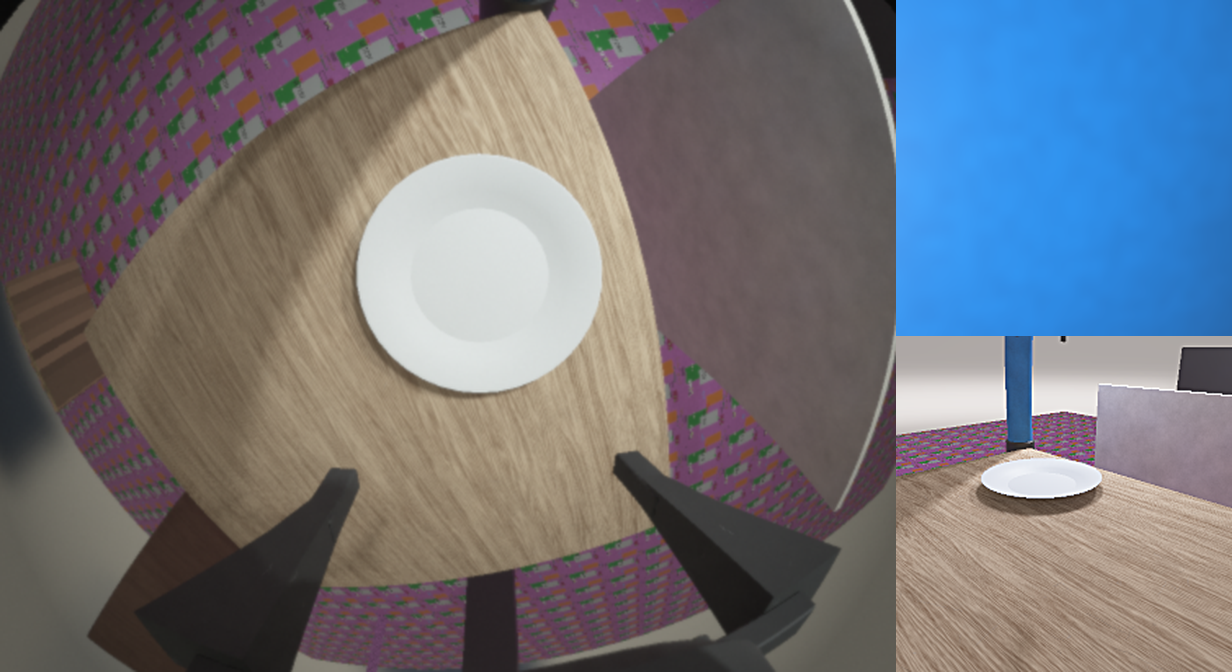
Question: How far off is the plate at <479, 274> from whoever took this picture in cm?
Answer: 36.7 centimetres.

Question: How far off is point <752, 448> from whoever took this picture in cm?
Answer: 138.1 centimetres.

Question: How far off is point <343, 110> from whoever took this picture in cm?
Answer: 31.2 centimetres.

